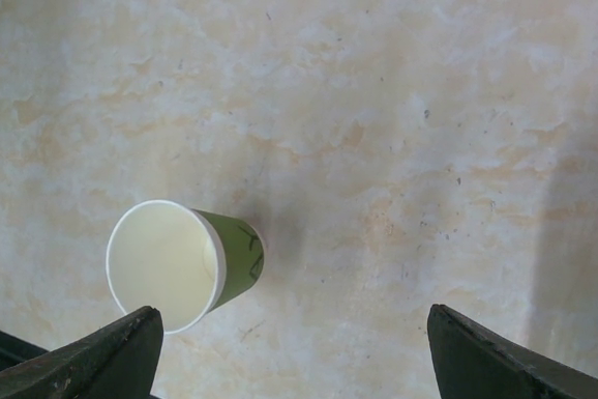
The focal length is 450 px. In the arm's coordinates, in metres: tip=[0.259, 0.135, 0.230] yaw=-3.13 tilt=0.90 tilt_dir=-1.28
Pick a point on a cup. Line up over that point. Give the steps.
Cup: at (182, 253)
Going straight down, the gripper lands at: (386, 273)
Error right in the image ≈ -0.161 m
Error up in the image ≈ 0.015 m
Image right, in the arm's axes = (cos(yaw), sin(yaw)) = (cos(-3.13), sin(-3.13)) = (-1.000, -0.012)
Image up, in the arm's axes = (-sin(yaw), cos(yaw)) = (0.012, -1.000)
Move = error right · image right + error up · image up = -0.161 · (-1.000, -0.012) + 0.015 · (0.012, -1.000) = (0.161, -0.013) m
Target = tip + move = (0.259, 0.135) + (0.161, -0.013) = (0.420, 0.122) m
Length of the move = √(0.161² + (-0.013)²) = 0.162 m
Lined up already (within 0.02 m)? 0.162 ≥ 0.02, so no
